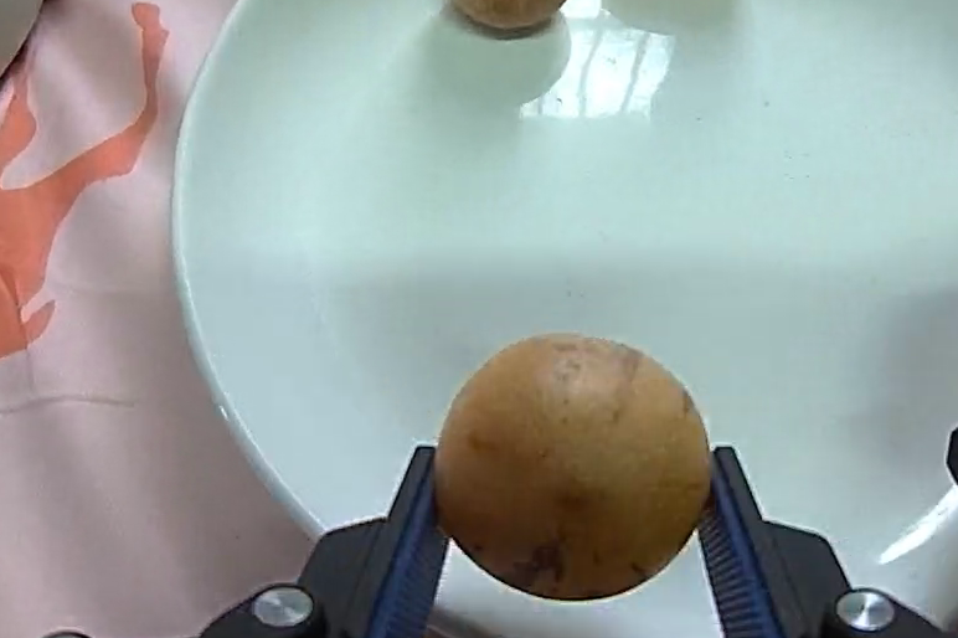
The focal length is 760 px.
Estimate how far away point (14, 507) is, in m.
0.146
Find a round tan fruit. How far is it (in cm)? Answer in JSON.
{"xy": [573, 448], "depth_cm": 9.8}
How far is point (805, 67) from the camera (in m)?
0.225
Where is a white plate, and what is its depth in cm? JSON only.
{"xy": [781, 168], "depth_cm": 20.7}
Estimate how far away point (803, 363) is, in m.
0.183
